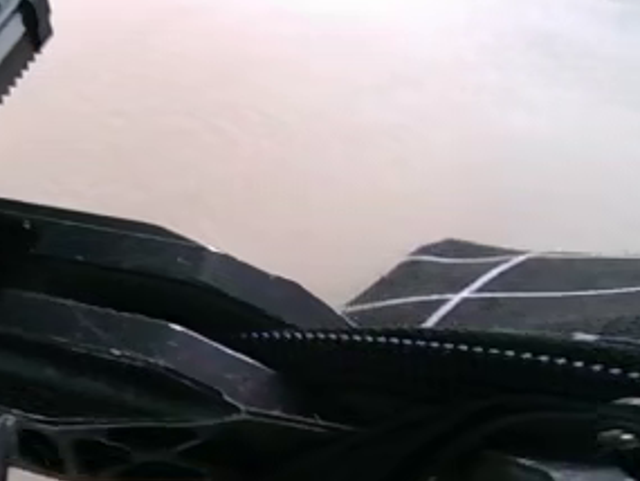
Prompt: The point at 313,338 — depth? In centimetres, please. Digits only.
Response: 10.6

Prompt: What distance separates the point at 317,443 from the camera? In centimetres, please. Digits only.
Response: 10.0

Prompt: What depth does the camera see the point at 578,401 at? In centimetres, please. Digits only.
Response: 9.0

Prompt: How much is the distance from the point at 313,338 to the point at 317,443? In centimetres, please. Digits only.
Response: 1.3

Prompt: What's the depth to the point at 48,461? In centimetres, please. Digits only.
Response: 10.7

Prompt: For this image, determine the depth of the point at 147,412. In centimetres, please. Digits only.
Response: 10.1

